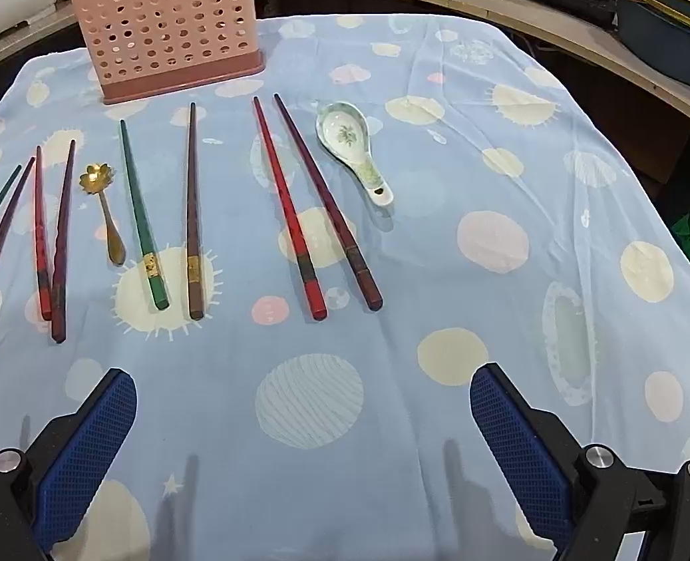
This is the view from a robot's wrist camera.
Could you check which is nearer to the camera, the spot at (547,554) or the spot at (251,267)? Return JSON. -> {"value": "spot at (547,554)"}
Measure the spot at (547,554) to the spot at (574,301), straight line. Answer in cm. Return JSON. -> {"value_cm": 13.6}
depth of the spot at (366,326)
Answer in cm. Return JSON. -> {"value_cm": 20.4}
